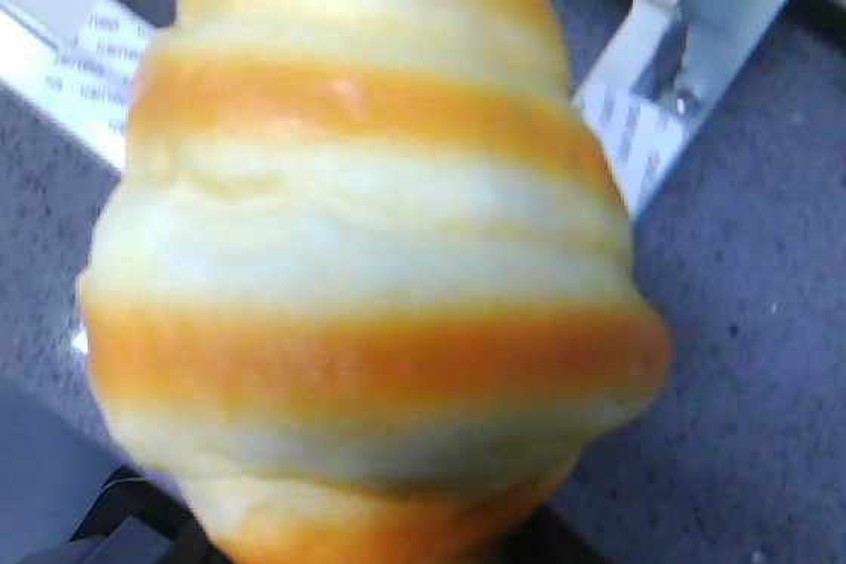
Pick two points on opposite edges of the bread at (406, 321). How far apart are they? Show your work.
Real size: about 6.5 cm
Endpoints: (112, 429), (629, 240)
Apparent size = sqrt((629 - 112)^2 + (429 - 240)^2) = 550 px
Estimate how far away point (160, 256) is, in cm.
7.9
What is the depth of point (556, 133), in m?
0.084
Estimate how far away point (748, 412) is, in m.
0.236
